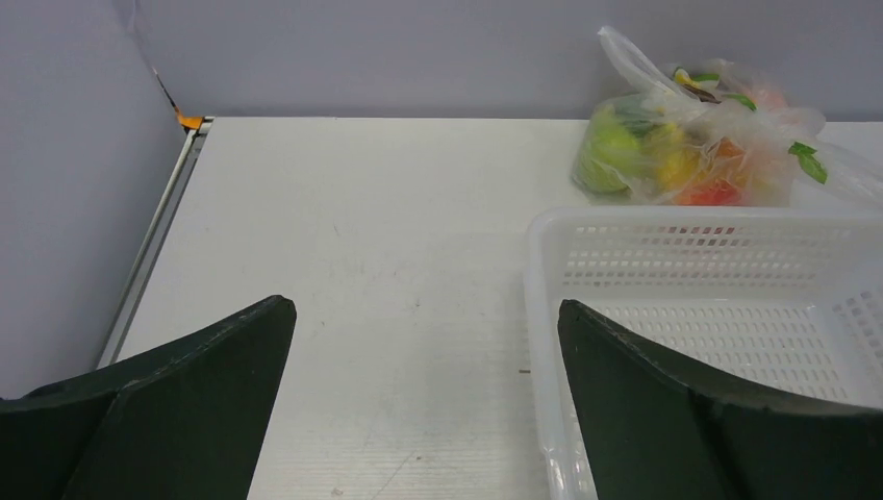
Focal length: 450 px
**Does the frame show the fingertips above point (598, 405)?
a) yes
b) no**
a) yes

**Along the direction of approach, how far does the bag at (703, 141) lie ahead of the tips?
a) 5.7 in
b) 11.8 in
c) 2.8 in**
b) 11.8 in

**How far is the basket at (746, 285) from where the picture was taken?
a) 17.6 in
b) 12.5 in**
a) 17.6 in

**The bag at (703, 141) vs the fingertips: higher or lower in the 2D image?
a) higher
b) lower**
a) higher

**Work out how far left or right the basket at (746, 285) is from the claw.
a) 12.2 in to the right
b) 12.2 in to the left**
a) 12.2 in to the right

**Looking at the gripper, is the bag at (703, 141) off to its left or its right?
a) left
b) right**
b) right

